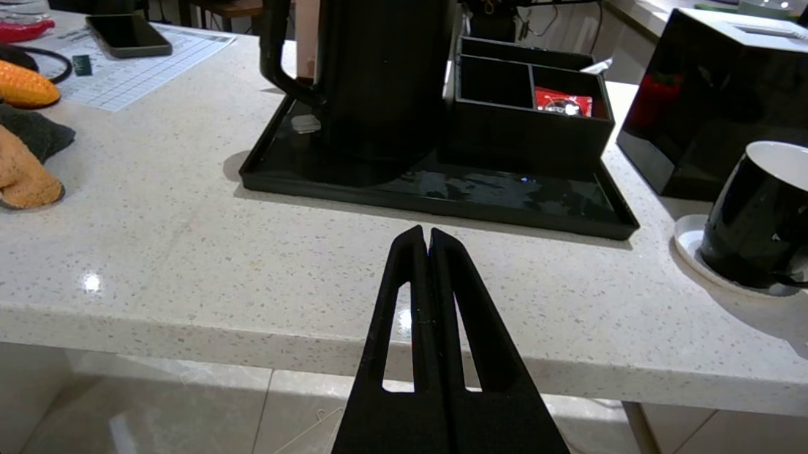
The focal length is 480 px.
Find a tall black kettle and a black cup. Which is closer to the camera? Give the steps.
Tall black kettle: pixel (383, 37), depth ≈ 40.7 cm
Black cup: pixel (780, 220), depth ≈ 35.0 cm
Depths: 35.0 < 40.7
Answer: black cup
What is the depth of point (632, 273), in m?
0.395
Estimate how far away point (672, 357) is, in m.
0.327
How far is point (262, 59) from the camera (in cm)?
40.9
